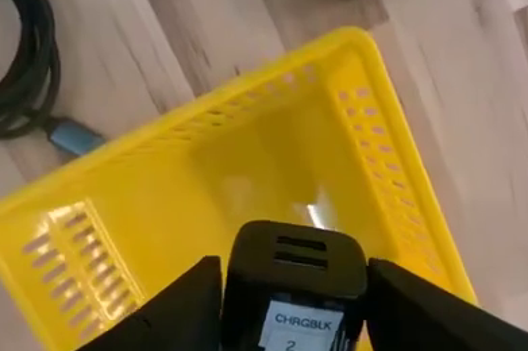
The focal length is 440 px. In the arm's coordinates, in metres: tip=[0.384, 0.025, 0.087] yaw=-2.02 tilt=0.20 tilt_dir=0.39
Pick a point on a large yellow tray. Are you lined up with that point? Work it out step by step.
Large yellow tray: pixel (285, 149)
Where the gripper would land: (297, 273)
Offset right in the picture ~ -0.012 m
Offset up in the picture ~ 0.021 m
Picture right, in the arm's axes = (cos(yaw), sin(yaw)) = (cos(-2.02), sin(-2.02)) = (-0.434, -0.901)
Picture up, in the arm's axes = (-sin(yaw), cos(yaw)) = (0.901, -0.434)
Move = offset right * picture right + offset up * picture up = -0.012 * (-0.434, -0.901) + 0.021 * (0.901, -0.434) = (0.024, 0.002) m
Target = tip + move = (0.384, 0.025) + (0.024, 0.002) = (0.408, 0.027) m
Distance to move = sqrt(0.024**2 + 0.002**2) = 0.024 m
Lined up (within 0.02 m)? 0.024 >= 0.02, so no
